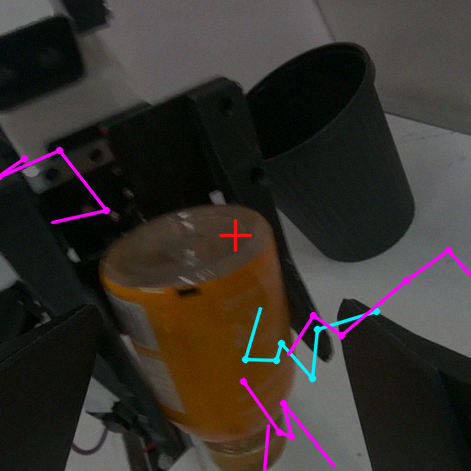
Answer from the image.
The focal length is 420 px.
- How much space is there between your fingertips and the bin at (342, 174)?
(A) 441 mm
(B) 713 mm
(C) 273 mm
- A
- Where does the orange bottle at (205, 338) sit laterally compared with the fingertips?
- 5 mm left
